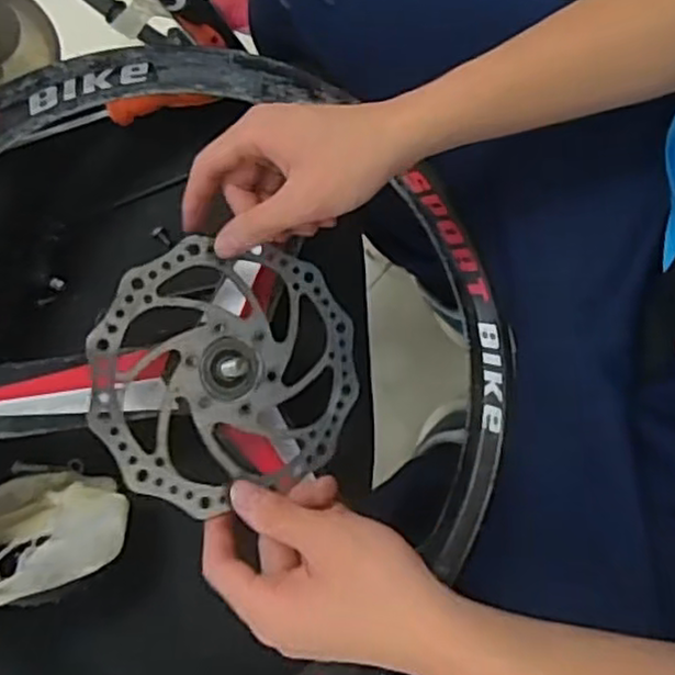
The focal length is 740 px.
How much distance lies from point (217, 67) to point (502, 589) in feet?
1.240

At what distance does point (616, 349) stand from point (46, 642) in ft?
1.244

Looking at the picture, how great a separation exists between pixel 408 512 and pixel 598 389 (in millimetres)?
277

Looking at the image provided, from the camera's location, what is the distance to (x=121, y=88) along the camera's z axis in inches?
18.04

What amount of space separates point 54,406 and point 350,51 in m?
0.313

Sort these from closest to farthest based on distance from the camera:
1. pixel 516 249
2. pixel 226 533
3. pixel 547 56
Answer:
pixel 547 56 → pixel 226 533 → pixel 516 249

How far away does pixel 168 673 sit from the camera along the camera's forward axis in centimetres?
50.7

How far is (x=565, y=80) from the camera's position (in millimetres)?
383

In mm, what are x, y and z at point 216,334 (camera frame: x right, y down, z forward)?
(-68, -5, 437)

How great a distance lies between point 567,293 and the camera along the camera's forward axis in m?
0.487

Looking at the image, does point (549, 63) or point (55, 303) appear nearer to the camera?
point (549, 63)

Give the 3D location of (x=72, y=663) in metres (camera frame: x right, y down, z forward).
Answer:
(-0.150, 0.181, 0.481)

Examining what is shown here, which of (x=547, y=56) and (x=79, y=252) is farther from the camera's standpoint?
(x=79, y=252)

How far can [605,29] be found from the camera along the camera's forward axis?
365 millimetres

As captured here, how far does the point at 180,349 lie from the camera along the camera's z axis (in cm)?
42.9

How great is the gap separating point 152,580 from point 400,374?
1.531ft

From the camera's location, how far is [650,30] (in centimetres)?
36.1

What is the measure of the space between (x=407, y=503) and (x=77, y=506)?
0.334m

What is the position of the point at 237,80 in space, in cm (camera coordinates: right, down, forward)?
(-6.7, -17.5, 48.4)

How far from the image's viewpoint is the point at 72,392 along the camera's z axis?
437mm

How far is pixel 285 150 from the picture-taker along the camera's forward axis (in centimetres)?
39.9

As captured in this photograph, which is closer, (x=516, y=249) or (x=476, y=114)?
(x=476, y=114)

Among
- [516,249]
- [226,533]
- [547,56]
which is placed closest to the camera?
[547,56]
